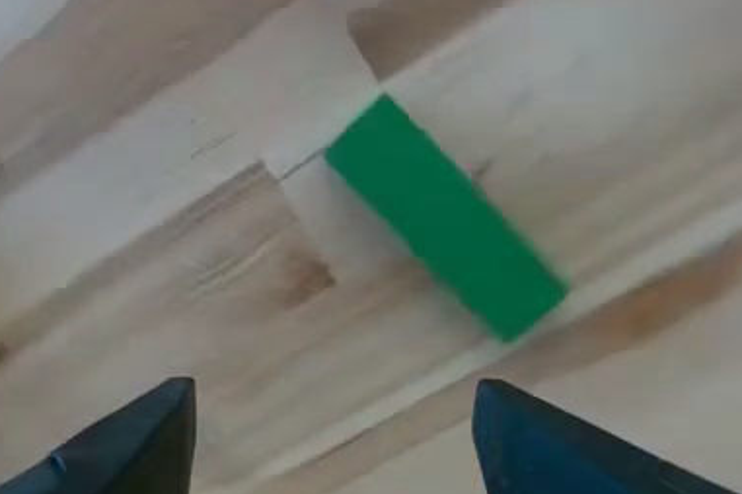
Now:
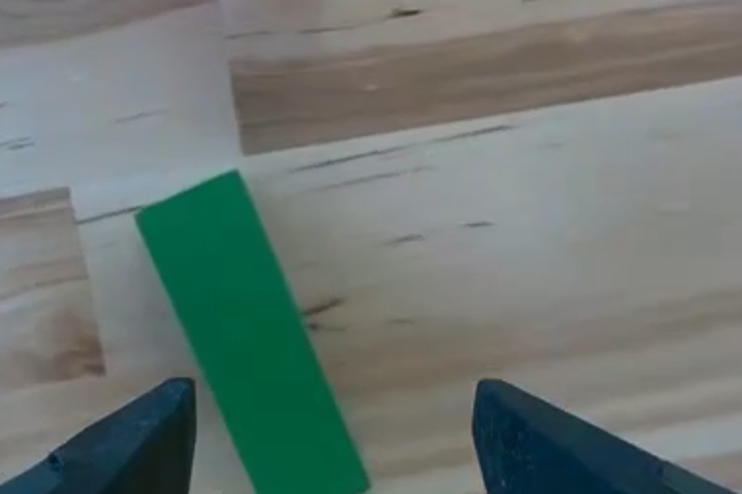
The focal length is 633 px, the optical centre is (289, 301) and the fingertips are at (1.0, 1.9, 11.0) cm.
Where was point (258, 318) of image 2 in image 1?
[442, 193]
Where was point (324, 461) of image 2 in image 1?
[527, 287]
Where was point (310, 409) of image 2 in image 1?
[505, 246]
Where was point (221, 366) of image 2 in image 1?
[427, 244]
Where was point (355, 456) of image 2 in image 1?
[549, 276]
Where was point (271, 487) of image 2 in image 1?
[498, 318]
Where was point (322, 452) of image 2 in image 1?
[523, 281]
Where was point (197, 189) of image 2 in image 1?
[362, 118]
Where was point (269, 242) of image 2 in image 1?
[428, 134]
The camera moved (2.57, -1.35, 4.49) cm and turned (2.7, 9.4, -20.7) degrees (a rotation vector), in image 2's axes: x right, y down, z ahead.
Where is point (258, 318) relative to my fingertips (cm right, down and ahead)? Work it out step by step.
Match in image 1: (442, 193)
Lens distortion: small
Corrected for the turn = (442, 193) rotated by (-2.7, -9.4, 20.7) degrees = (359, 266)
Shift in x = 359 − 258 = 101 px
Pixels from centre = 359 − 289 = 70 px
Depth = (focal length × move right − pixels from centre × move ahead) ÷ shift = (633 × 2.57 − 70 × 4.49) ÷ 101 = (1626.81 − 314.3) ÷ 101 = 1312.51 ÷ 101 = 13.0 cm
Right of the camera = (x − centre x) × depth ÷ focal length = (258 − 289) × 13.0 ÷ 633 = -0.6 cm
Down from the camera = (y − centre y) × depth ÷ focal length = (318 − 301) × 13.0 ÷ 633 = 0.3 cm
Offset = (right, down, depth) − fingertips = (-0.6, 0.3, 13.0) − (1.0, 1.9, 11.0) = (-1.6, -1.6, 2.0) cm
If I closed now, would that point be between the fingertips? no
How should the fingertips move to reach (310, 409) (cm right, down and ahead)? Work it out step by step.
Match in image 1: (505, 246)
Lens distortion: small
Corrected for the turn = (505, 246) rotated by (-2.7, -9.4, 20.7) degrees = (396, 335)
Shift in x = 396 − 310 = 86 px
Pixels from centre = 396 − 289 = 107 px
Depth = (focal length × move right − pixels from centre × move ahead) ÷ shift = (633 × 2.57 − 107 × 4.49) ÷ 86 = (1626.81 − 480.43) ÷ 86 = 1146.38 ÷ 86 = 13.3 cm
Right of the camera = (x − centre x) × depth ÷ focal length = (310 − 289) × 13.3 ÷ 633 = 0.4 cm
Down from the camera = (y − centre y) × depth ÷ focal length = (409 − 301) × 13.3 ÷ 633 = 2.3 cm
Offset = (right, down, depth) − fingertips = (0.4, 2.3, 13.3) − (1.0, 1.9, 11.0) = (-0.6, 0.4, 2.3) cm
If I closed now, would that point be between the fingertips? no
